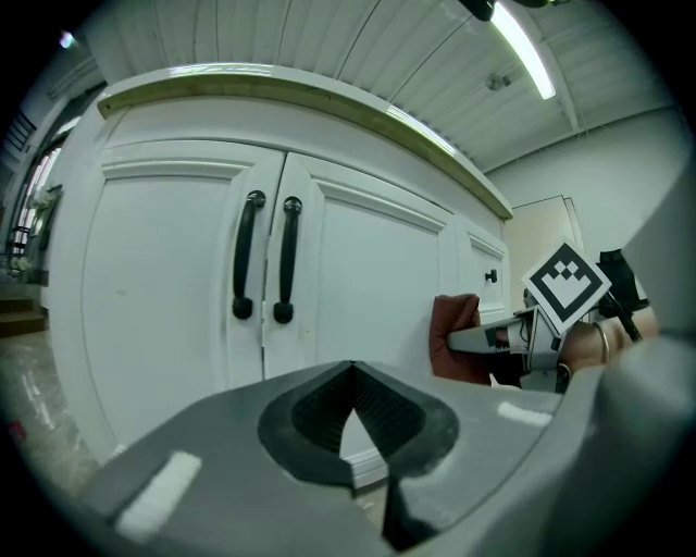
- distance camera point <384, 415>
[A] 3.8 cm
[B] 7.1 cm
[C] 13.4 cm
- [B]
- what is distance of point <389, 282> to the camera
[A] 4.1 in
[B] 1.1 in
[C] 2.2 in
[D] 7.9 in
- [D]
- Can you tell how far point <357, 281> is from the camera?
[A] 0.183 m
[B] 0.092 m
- [A]
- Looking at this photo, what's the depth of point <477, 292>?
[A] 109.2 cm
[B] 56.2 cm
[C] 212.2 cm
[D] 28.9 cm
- [D]
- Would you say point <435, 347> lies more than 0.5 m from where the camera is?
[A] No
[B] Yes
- [A]
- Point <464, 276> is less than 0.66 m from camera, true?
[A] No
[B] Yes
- [B]
